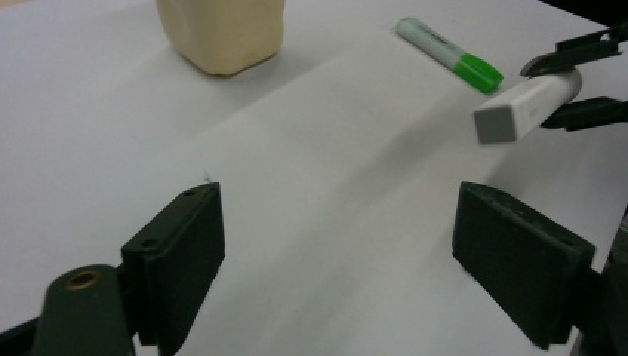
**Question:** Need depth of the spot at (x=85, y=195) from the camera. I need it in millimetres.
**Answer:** approximately 194 millimetres

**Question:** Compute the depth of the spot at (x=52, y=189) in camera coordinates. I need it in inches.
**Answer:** approximately 7.6 inches

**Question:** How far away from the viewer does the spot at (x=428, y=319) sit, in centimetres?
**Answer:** approximately 17.2 centimetres

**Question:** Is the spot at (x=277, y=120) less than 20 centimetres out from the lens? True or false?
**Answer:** false

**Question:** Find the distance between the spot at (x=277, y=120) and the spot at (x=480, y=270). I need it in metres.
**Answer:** approximately 0.191 metres

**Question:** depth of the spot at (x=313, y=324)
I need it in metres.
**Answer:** approximately 0.165 metres

